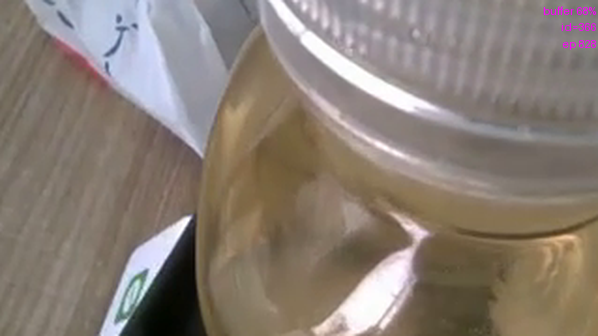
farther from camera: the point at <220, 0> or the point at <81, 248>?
the point at <220, 0>
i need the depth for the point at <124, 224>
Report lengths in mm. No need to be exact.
roughly 247 mm
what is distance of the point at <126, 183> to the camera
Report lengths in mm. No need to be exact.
roughly 254 mm
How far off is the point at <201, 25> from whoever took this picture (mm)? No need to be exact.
roughly 213 mm
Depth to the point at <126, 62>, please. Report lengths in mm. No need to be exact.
roughly 220 mm
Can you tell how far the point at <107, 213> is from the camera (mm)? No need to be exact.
roughly 245 mm
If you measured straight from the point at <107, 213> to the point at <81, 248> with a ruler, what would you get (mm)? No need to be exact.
roughly 17 mm
